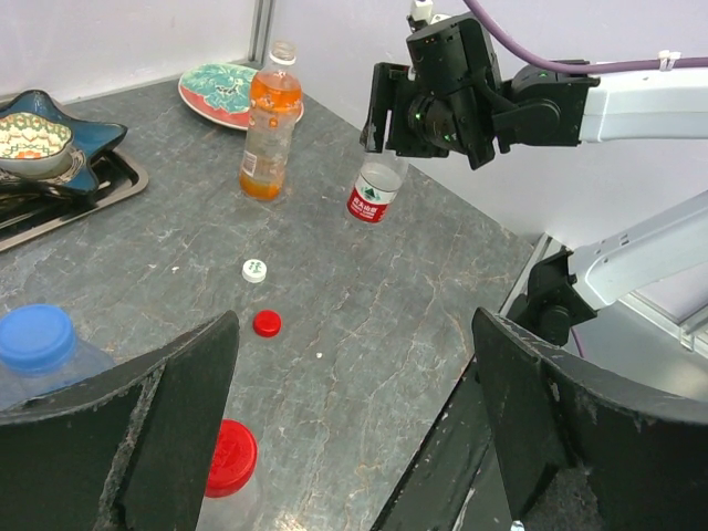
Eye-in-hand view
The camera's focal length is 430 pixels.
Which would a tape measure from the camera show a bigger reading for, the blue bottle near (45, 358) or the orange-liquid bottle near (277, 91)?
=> the orange-liquid bottle
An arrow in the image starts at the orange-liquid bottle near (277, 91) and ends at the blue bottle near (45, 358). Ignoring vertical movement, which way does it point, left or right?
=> left
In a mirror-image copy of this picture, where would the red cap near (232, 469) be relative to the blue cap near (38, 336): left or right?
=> left
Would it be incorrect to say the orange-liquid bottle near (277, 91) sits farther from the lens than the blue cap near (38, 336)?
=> no
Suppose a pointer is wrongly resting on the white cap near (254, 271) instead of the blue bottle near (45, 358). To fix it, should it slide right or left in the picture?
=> left
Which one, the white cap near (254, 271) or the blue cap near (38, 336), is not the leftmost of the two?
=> the white cap
